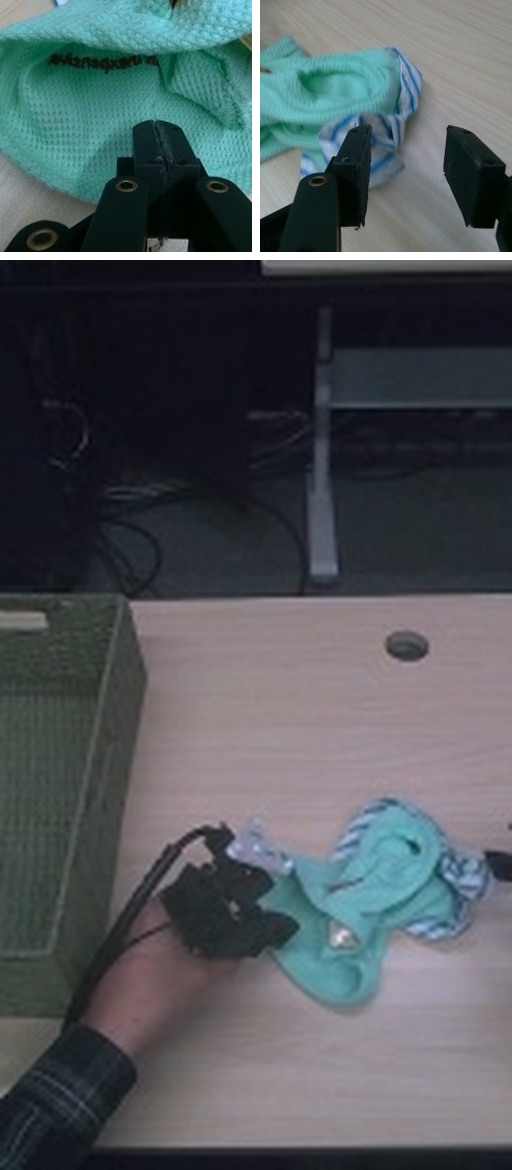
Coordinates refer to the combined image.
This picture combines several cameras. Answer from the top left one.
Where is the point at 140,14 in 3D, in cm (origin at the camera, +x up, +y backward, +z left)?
(3.4, -8.0, -0.4)

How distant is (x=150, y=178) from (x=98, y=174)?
0.038 meters

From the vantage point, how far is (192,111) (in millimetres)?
115

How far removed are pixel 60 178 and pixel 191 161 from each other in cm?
5.4

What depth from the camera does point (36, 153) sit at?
108 millimetres

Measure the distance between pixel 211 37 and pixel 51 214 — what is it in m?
0.085

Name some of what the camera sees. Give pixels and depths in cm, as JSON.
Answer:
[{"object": "mint-green garment", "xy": [117, 121], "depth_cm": 11.1}]

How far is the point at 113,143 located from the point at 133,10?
0.049 m

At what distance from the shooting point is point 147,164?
0.075 metres

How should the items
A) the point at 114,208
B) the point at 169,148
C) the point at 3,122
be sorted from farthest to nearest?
the point at 3,122 → the point at 169,148 → the point at 114,208

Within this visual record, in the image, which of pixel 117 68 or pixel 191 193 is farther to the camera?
pixel 117 68

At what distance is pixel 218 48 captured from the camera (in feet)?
0.286

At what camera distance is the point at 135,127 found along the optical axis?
9.4cm

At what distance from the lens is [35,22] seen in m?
0.076

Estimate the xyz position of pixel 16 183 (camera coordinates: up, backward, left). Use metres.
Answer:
(-0.023, -0.105, 0.043)

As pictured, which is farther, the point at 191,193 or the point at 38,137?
the point at 38,137

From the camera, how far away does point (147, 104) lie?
0.360 ft

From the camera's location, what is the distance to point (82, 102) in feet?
0.380
